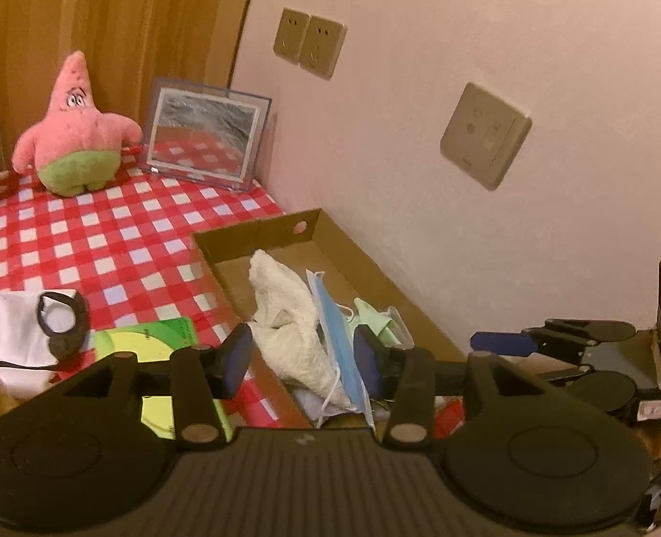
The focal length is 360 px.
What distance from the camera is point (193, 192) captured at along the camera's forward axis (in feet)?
1.906

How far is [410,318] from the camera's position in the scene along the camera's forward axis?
456mm

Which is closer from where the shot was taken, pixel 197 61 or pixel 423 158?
pixel 423 158

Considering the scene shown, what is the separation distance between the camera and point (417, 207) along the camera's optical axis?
1.416ft

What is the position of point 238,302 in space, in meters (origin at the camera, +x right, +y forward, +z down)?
(-0.117, 0.440, 0.044)

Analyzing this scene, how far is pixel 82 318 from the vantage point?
332 mm

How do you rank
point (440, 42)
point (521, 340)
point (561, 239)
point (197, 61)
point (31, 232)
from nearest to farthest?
point (521, 340), point (561, 239), point (440, 42), point (31, 232), point (197, 61)

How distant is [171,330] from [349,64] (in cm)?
41.3

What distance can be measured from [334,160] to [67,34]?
1.731 ft

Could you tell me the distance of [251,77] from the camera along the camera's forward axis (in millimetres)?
624

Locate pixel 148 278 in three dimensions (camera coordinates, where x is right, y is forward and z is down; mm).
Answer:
(-237, 422, 15)

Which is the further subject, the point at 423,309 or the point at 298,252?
the point at 298,252

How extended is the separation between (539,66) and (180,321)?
0.430 metres

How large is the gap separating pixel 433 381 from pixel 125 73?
0.712 m

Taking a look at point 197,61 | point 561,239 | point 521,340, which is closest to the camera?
point 521,340

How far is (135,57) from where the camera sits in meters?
0.505

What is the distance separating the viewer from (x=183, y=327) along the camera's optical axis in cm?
30.0

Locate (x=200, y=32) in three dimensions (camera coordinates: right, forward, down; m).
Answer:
(-0.250, 0.552, -0.463)

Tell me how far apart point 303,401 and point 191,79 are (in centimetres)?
64.6

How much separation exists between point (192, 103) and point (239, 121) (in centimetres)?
9.1

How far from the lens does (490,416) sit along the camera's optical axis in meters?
0.062

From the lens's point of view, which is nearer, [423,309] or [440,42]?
[440,42]

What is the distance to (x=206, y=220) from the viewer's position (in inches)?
21.29
